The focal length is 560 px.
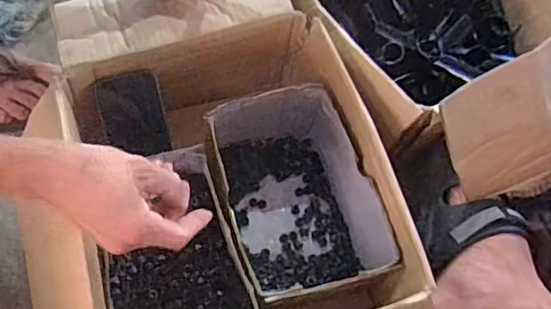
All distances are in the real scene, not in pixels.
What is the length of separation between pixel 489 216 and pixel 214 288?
0.905 feet

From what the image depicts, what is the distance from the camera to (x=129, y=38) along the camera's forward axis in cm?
58.3

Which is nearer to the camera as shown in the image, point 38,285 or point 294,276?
point 38,285

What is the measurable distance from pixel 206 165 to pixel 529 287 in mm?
313

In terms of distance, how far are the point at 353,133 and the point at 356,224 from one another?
98mm

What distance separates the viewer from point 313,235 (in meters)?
0.65

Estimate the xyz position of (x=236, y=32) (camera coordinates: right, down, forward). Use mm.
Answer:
(-47, -133, 614)

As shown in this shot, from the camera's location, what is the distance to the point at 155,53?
1.920 feet

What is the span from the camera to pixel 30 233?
0.56m

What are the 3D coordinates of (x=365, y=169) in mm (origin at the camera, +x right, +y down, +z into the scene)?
(84, 15, 593)

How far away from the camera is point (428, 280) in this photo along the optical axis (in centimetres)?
52.1

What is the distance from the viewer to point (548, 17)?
0.77m

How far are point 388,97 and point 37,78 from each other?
413mm

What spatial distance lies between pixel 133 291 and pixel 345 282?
201 millimetres

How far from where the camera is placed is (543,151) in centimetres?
60.2

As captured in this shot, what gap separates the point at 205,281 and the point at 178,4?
0.31 meters

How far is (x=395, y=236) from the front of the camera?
22.02 inches

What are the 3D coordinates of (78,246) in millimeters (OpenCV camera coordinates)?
(-178, 83, 475)

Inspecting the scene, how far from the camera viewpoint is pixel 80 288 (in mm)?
467
